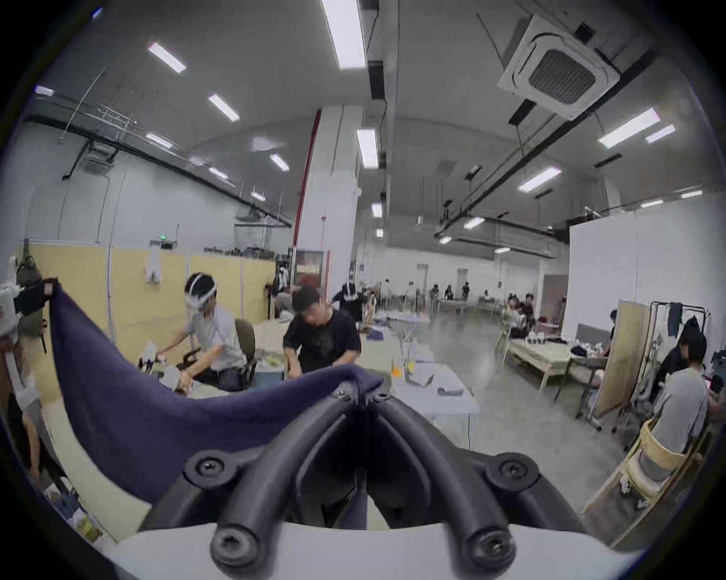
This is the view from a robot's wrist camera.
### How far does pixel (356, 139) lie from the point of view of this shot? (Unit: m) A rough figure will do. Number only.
3.94

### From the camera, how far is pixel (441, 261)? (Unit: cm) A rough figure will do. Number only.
905

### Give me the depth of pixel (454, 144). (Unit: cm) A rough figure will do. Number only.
466

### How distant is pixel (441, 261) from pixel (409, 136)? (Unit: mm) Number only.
5636

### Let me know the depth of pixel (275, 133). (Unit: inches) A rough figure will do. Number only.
189

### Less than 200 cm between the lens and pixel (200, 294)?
Yes.

